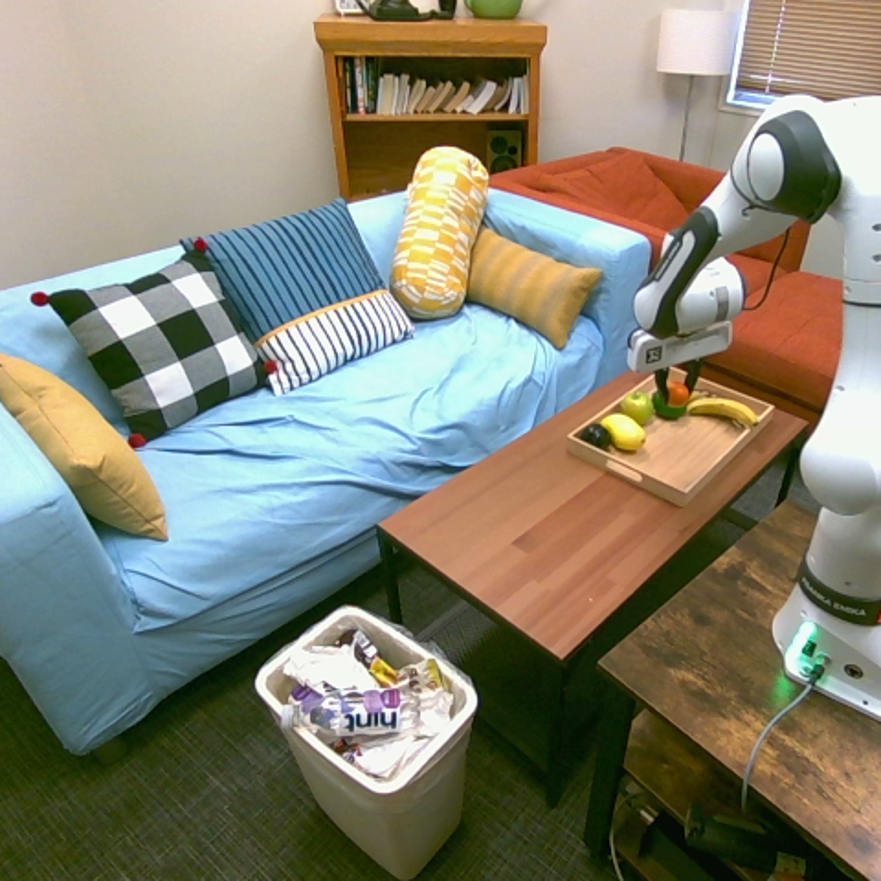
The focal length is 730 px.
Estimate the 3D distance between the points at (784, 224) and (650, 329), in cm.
26.1
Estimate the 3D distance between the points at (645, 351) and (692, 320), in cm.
16.9
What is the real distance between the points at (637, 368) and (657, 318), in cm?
19.9
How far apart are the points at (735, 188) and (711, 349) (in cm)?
44.2
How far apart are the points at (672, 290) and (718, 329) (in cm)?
28.9
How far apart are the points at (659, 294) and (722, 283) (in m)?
0.110
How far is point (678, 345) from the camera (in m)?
1.312
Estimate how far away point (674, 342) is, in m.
1.305
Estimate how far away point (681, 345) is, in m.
1.313
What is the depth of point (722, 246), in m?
0.982
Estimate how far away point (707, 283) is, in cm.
112.7
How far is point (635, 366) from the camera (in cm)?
130.6
